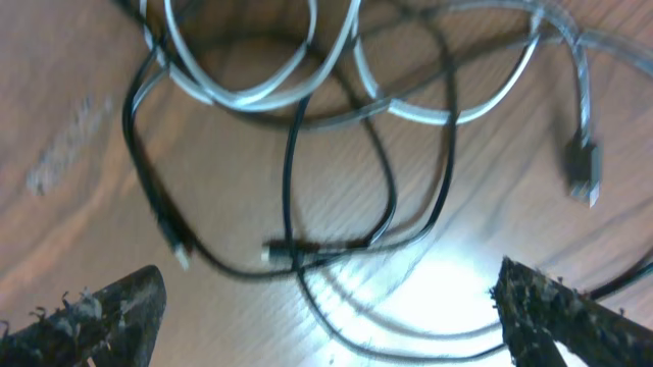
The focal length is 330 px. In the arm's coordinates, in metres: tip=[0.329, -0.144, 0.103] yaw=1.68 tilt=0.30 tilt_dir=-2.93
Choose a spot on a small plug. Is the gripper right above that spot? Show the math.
Small plug: at (584, 154)
Where the gripper would land: (330, 214)
Offset right in the picture ≈ 0.148 m
Offset up in the picture ≈ 0.039 m
Picture right, in the arm's axes = (cos(yaw), sin(yaw)) = (cos(1.68), sin(1.68)) = (-0.109, 0.994)
Picture up, in the arm's axes = (-sin(yaw), cos(yaw)) = (-0.994, -0.109)
Move = offset right × picture right + offset up × picture up = 0.148 × (-0.109, 0.994) + 0.039 × (-0.994, -0.109) = (-0.055, 0.143) m
Goal = tip + move = (0.329, -0.144) + (-0.055, 0.143) = (0.274, -0.001) m
Length of the move = √((-0.055)² + 0.143²) = 0.153 m
Lined up (within 0.02 m)? 0.153 ≥ 0.02, so no
